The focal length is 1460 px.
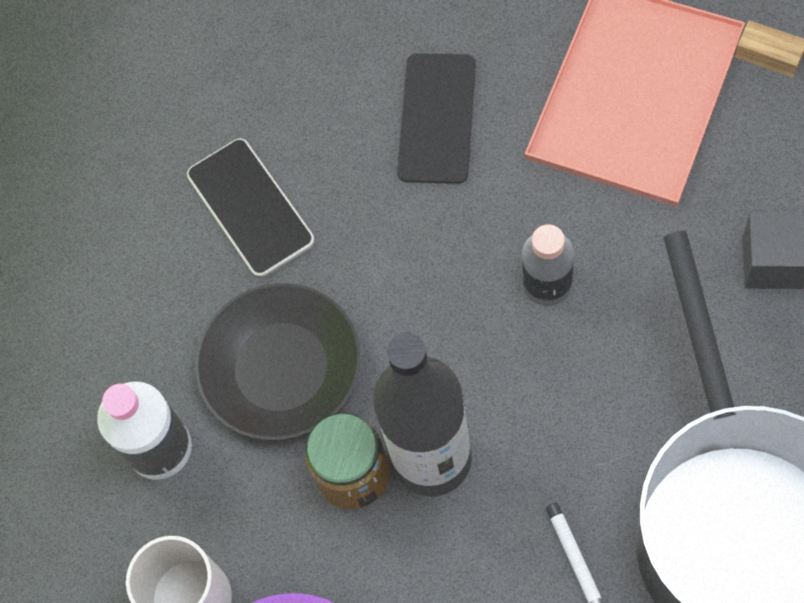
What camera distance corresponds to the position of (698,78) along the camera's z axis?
5.064ft

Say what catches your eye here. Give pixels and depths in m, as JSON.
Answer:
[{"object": "plate", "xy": [277, 361], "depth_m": 1.463}]

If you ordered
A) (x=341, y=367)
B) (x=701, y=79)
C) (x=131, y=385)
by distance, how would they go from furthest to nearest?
1. (x=701, y=79)
2. (x=341, y=367)
3. (x=131, y=385)

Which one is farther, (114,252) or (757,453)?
(114,252)

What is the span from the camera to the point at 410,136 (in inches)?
60.67

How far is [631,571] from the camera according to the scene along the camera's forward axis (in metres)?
1.357

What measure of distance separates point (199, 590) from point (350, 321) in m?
0.298

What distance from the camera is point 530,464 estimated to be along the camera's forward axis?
140.4 centimetres

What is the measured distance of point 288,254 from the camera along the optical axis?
1.502 meters

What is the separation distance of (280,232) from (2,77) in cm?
38.1

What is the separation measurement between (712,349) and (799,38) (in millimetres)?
415

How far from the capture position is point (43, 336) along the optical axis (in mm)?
1500

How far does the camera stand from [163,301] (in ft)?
4.932

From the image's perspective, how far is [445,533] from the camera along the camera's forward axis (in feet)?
4.548

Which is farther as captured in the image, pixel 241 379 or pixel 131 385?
pixel 241 379

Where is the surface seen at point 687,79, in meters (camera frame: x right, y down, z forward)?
(0.301, -0.235, 1.544)

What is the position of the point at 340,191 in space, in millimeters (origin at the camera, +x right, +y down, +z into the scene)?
(-65, -116, 1533)

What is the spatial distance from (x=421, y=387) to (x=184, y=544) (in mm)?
300
